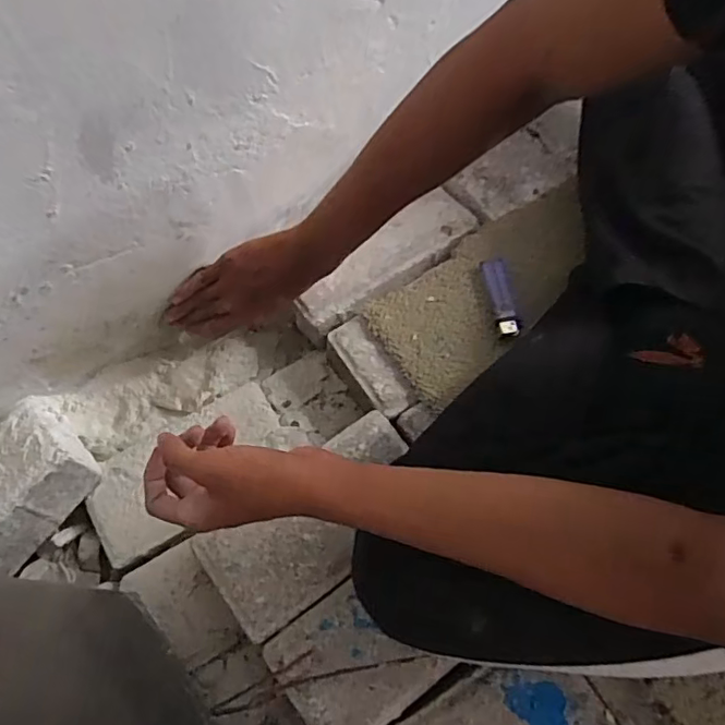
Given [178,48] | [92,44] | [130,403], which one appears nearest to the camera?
[92,44]

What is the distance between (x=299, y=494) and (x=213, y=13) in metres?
0.32

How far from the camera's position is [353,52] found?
51.1 cm

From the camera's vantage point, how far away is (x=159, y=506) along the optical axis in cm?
40.6

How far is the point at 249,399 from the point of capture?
627 mm

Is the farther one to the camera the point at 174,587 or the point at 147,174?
the point at 174,587

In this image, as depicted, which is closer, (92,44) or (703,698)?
(92,44)

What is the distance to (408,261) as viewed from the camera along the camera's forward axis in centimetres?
63.7

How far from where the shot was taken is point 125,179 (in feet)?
1.51

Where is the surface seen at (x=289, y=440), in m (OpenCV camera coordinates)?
(-0.075, 0.079, 0.600)

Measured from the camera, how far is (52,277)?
1.609ft

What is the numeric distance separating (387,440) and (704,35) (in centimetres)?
35.6

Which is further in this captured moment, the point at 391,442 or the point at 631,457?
the point at 391,442

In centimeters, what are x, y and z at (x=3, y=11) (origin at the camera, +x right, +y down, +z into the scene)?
(-19.6, -19.1, 32.3)

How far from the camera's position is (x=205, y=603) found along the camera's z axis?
535mm

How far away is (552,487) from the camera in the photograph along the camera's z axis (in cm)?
40.1

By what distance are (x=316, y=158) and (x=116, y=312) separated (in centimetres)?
24.1

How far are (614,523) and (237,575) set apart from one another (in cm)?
29.0

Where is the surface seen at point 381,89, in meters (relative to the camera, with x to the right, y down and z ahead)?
(0.014, -0.242, 0.563)

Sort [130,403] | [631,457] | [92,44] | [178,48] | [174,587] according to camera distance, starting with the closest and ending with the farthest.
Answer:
[92,44]
[178,48]
[631,457]
[174,587]
[130,403]

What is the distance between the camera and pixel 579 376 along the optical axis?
48.7 cm

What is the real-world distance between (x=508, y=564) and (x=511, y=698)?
0.592 feet

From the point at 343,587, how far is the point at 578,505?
0.21 meters
